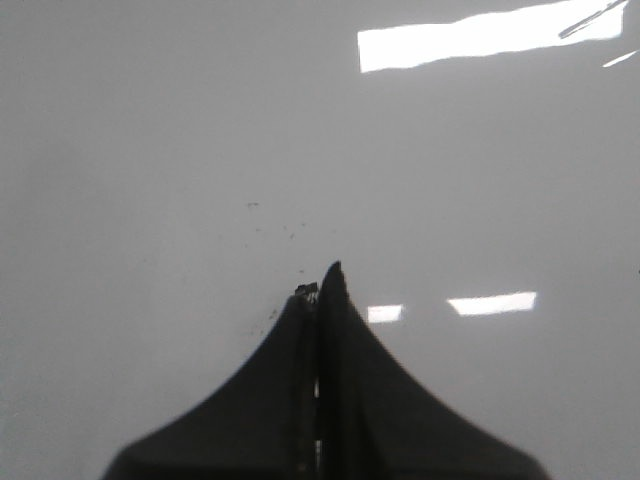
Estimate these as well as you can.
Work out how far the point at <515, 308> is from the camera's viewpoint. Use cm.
Roughly 38.1 cm.
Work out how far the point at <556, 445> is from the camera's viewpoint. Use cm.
Roughly 35.4 cm.
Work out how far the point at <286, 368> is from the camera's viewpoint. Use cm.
Roughly 8.6 cm.
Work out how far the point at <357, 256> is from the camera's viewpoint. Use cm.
Roughly 39.6 cm.
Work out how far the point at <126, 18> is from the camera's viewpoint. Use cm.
Roughly 45.7 cm.
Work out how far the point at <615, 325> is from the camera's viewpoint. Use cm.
Roughly 37.4 cm.
